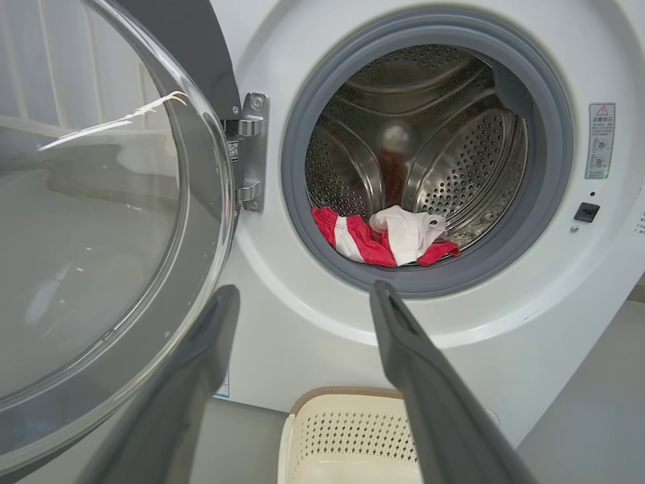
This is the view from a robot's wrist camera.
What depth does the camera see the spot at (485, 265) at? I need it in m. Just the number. 0.419
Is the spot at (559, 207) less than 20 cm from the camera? no
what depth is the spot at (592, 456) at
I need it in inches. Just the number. 23.3
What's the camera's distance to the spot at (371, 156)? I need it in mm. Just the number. 658
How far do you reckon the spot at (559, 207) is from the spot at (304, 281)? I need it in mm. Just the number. 325
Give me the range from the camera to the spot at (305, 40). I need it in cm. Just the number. 32.3
